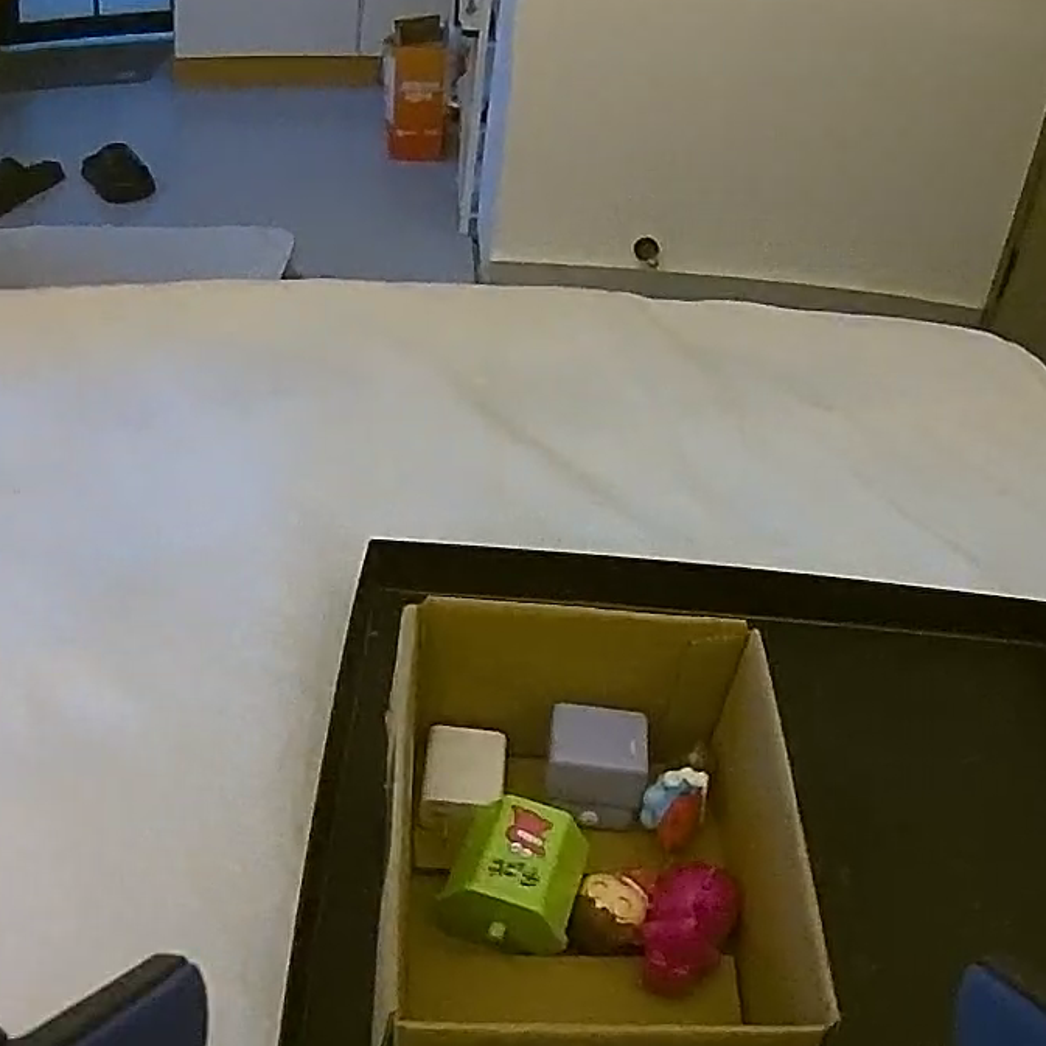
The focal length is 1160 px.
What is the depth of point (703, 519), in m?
0.732
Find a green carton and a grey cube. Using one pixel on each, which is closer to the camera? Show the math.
Green carton: at (515, 875), depth ≈ 45.4 cm
Grey cube: at (600, 751), depth ≈ 50.9 cm
Depths: 45.4 < 50.9
Answer: green carton
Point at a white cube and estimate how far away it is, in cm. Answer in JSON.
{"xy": [463, 770], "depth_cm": 52.0}
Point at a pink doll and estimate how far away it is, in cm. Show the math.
Position in the image: (670, 917)
Edges: (669, 995), (709, 864)
Size in pixels = √((709 − 669)² + (995 − 864)²) = 137 px
True size ≈ 5.7 cm
Depth = focal length × true size ÷ size in pixels = 1160 × 5.7 ÷ 137 = 48.3 cm
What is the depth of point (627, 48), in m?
1.589
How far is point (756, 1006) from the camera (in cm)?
44.8
